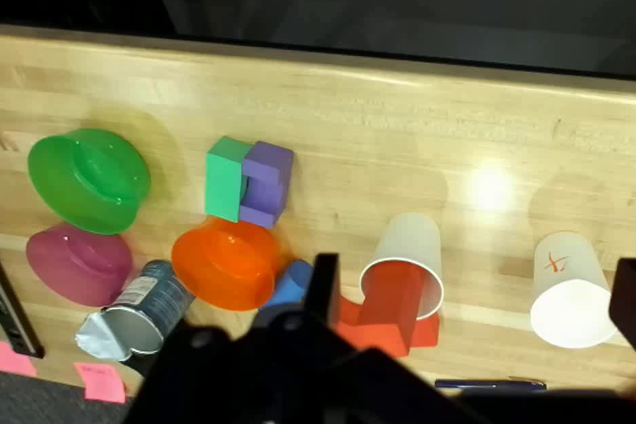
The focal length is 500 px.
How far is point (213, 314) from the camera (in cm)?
66.4
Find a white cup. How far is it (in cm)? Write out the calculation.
Position in the image: (571, 322)
Edge pixels: (557, 233), (577, 348)
Apparent size = sqrt((577 - 557)**2 + (348 - 233)**2) = 117 px
True size ~ 11.0 cm
Distance from the camera = focal length * true size / apparent size = 500 * 11.0 / 117 = 47.0 cm
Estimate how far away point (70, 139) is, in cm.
50.6
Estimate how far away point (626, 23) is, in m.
1.314
